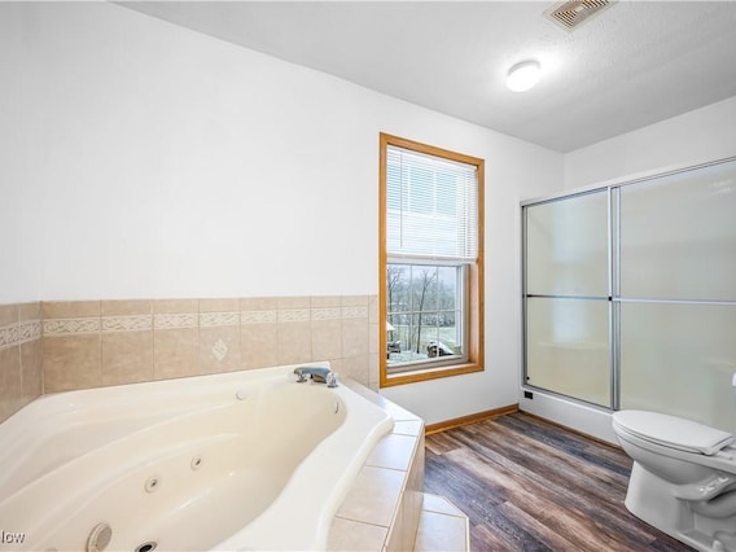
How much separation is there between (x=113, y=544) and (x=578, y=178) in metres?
4.02

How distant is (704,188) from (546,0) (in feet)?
4.89

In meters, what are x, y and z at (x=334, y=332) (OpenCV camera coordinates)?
(-0.21, 0.35, 2.04)

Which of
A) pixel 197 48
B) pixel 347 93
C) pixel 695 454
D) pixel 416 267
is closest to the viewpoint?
pixel 695 454

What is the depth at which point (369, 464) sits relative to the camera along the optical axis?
3.51ft

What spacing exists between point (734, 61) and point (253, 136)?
2748mm

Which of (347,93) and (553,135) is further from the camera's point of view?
(553,135)

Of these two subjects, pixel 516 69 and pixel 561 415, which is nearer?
pixel 516 69

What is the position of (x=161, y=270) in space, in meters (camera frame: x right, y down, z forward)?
(-1.02, -0.03, 1.61)

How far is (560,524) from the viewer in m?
1.49

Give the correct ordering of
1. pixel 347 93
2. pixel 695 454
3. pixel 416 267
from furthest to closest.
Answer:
pixel 416 267, pixel 347 93, pixel 695 454

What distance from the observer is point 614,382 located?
2.33 m

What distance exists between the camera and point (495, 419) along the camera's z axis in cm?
267

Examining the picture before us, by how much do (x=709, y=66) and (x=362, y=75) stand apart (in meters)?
2.03

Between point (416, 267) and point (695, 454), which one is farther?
point (416, 267)

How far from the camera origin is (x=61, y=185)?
1.43 meters

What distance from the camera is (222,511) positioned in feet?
4.36

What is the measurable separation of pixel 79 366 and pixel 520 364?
301cm

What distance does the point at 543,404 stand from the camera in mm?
2696

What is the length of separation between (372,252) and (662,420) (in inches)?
70.6

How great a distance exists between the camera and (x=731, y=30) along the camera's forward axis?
5.39 ft

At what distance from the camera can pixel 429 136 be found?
2445 millimetres

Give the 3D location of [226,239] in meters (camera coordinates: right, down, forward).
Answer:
(-0.76, -0.20, 1.75)
